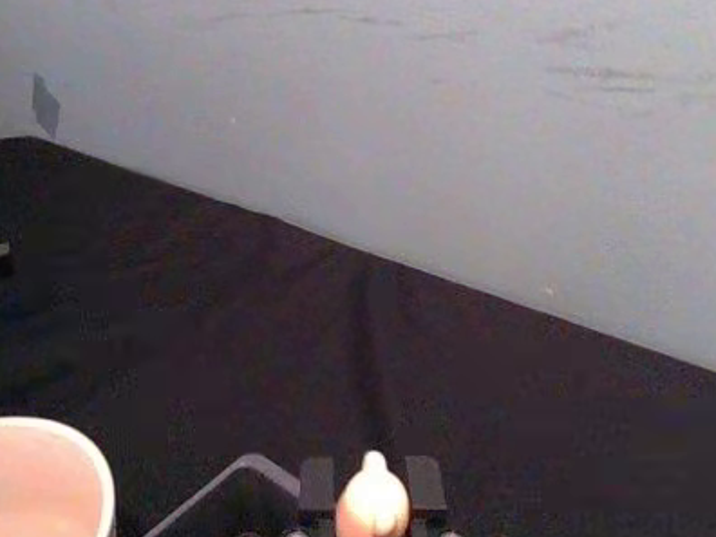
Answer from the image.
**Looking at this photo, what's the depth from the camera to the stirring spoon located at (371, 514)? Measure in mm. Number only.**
144

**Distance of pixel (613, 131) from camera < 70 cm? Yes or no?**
Yes.

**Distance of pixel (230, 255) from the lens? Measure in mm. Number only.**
564

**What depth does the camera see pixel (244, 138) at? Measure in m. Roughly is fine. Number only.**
0.60

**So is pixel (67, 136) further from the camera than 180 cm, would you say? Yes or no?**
No.

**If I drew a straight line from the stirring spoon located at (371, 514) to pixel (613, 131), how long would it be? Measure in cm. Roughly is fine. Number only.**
31

